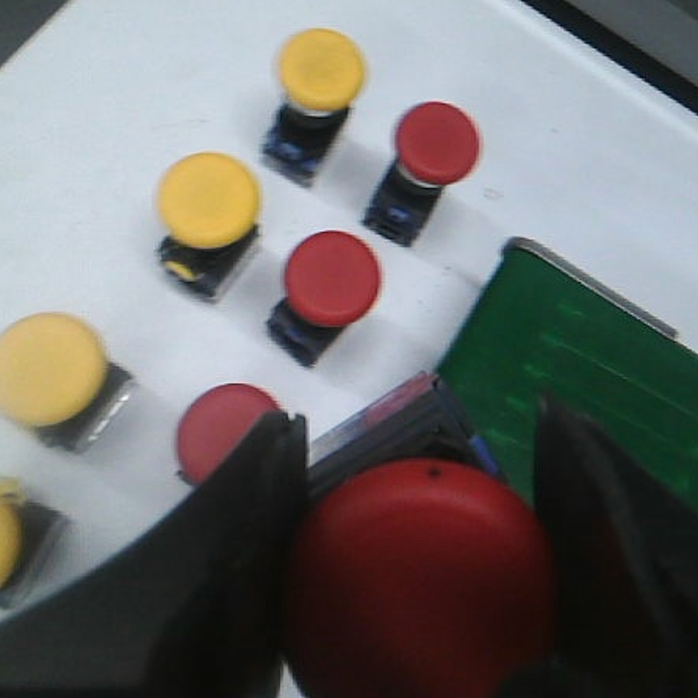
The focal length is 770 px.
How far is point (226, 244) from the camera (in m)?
0.323
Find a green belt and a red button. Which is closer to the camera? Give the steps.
Green belt: pixel (667, 434), depth ≈ 31.0 cm
Red button: pixel (423, 579), depth ≈ 10.1 cm
Depths: 10.1 < 31.0
Closer: red button
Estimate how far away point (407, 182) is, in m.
0.331
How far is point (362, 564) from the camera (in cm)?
10.2
